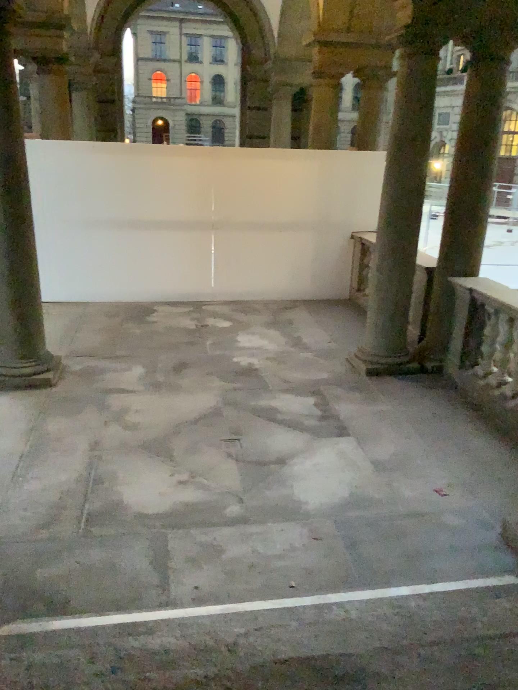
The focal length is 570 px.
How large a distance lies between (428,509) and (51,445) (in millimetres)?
2685

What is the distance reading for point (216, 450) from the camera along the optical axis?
427 cm

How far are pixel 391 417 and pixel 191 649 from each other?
9.83ft

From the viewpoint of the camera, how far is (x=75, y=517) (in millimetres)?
3430

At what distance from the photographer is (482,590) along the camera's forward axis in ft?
8.84

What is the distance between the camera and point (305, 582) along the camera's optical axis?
2939 millimetres

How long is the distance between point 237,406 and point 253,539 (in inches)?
69.4

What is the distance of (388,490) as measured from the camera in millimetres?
3826

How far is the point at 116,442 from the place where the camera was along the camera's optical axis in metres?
4.30

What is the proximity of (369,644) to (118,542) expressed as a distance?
5.29ft

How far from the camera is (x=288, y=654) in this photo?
214 cm

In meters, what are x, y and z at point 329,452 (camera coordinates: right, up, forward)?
(0.53, -0.86, 4.28)

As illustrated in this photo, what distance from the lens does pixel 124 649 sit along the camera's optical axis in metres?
2.24

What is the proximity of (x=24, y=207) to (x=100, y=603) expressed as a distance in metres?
3.45

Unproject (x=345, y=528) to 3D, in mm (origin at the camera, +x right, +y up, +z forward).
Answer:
(523, -1144, 3426)

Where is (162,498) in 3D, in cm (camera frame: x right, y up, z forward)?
(-61, -103, 365)

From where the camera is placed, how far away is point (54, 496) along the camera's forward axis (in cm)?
362
